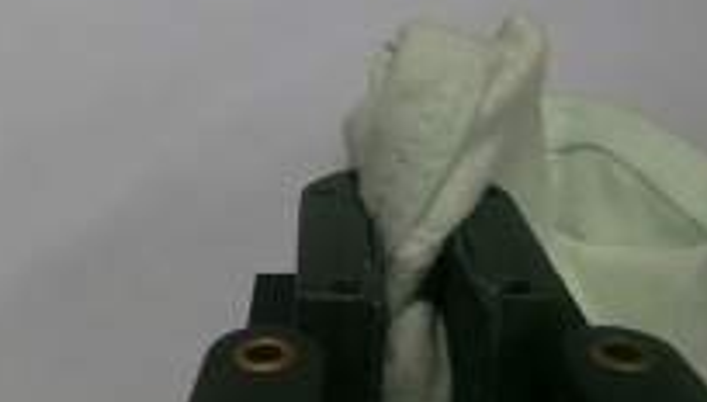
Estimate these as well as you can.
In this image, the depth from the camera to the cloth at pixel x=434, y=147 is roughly 10 cm.
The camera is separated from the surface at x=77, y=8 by 28 cm.
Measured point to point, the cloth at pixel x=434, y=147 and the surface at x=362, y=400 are 4 cm apart.
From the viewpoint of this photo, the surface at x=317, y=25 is 28 cm away.
